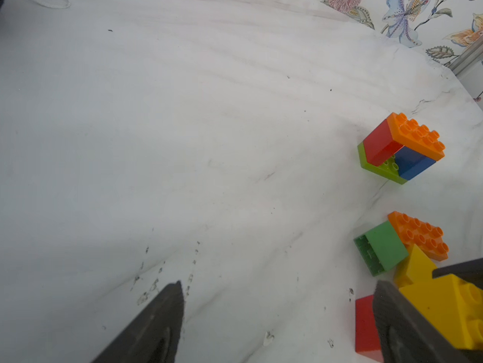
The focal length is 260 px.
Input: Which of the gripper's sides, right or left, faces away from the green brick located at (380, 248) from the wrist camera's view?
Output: left
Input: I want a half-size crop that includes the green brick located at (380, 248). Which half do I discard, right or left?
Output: left
